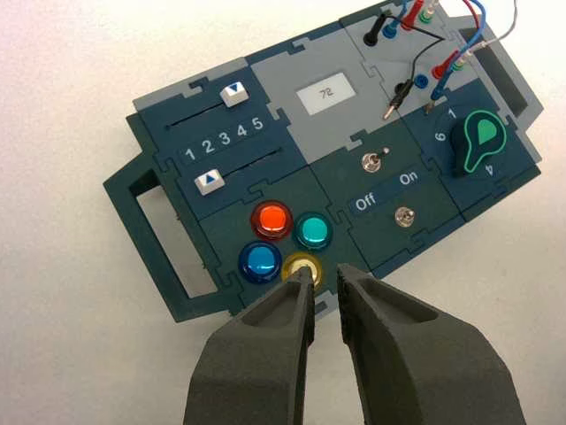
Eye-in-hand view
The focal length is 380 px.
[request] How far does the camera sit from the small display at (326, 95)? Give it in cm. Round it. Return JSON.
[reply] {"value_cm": 33}
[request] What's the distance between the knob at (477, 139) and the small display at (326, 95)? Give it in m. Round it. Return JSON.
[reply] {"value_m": 0.13}
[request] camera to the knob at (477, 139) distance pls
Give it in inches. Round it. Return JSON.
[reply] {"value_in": 13}
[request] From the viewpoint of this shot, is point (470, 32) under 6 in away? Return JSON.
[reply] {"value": false}
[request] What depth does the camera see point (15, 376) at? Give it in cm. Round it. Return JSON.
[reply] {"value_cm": 33}
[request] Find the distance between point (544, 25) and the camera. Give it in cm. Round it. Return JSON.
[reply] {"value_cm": 50}
